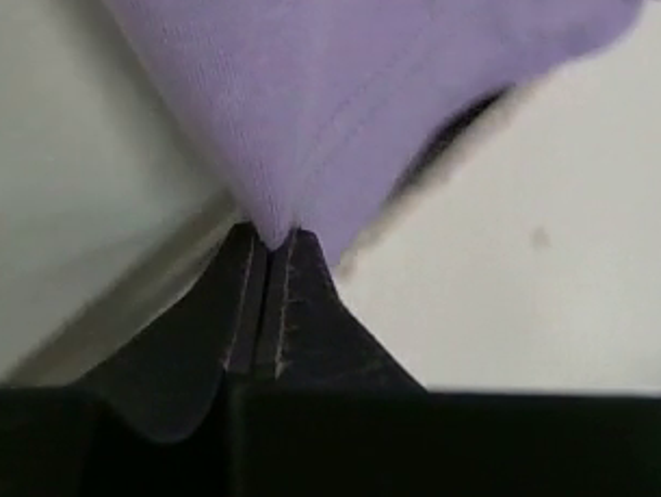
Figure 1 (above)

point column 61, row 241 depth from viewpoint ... 0.144 metres.
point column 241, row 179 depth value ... 0.150 metres.
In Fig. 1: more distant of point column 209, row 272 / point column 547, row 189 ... Point column 547, row 189.
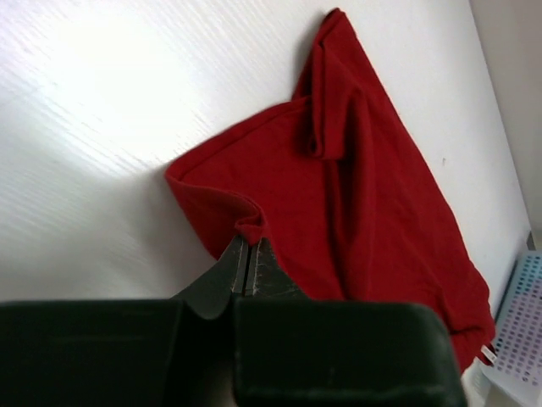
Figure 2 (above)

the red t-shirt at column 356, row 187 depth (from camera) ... 0.294 metres.
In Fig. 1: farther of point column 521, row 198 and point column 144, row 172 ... Point column 521, row 198.
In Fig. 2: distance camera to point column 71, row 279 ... 0.182 metres.
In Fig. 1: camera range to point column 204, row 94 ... 0.139 metres.
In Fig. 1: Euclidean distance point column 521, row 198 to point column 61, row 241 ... 0.122 metres.
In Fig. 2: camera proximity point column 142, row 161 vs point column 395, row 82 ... Point column 142, row 161.
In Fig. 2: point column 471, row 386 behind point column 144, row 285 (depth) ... 0.436 metres.
